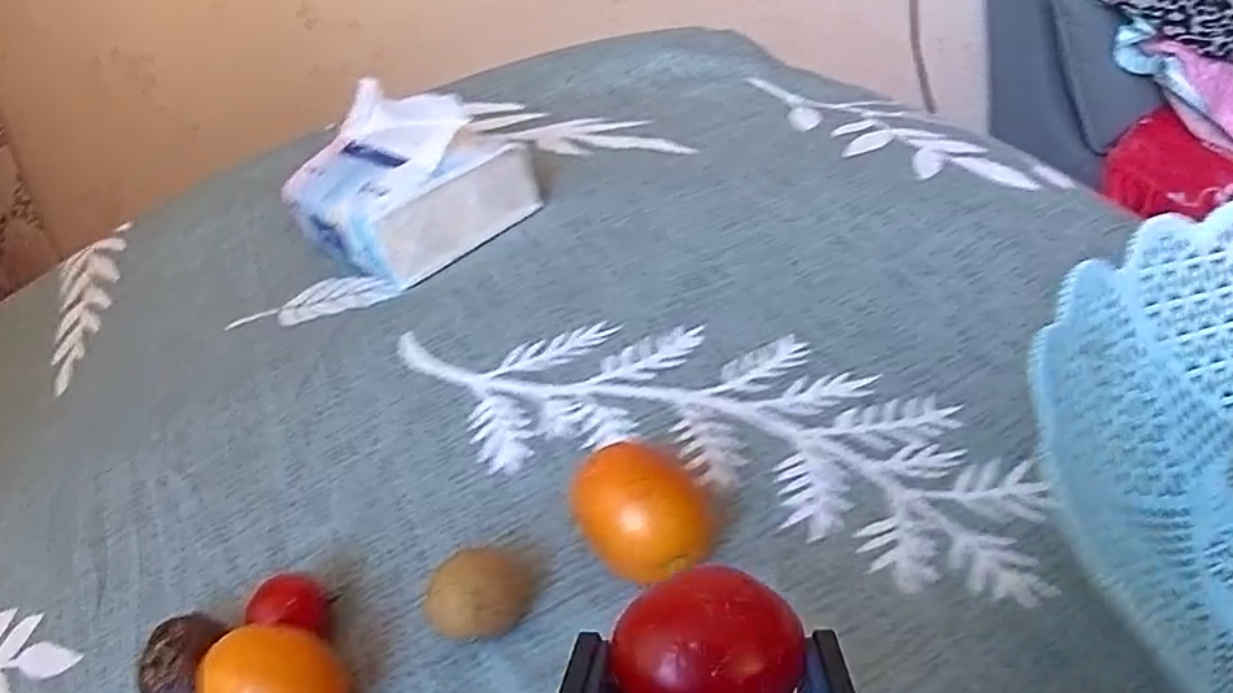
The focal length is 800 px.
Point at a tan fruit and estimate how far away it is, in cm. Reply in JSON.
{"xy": [478, 591], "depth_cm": 21.0}
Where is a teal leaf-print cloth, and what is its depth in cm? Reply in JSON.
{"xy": [584, 270], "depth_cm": 35.2}
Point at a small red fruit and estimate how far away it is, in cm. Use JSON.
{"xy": [290, 601], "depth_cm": 21.3}
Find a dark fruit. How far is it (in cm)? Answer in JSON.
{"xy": [177, 671], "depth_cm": 19.6}
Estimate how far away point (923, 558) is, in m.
0.22
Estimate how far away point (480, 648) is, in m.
0.22
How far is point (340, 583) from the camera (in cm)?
24.2
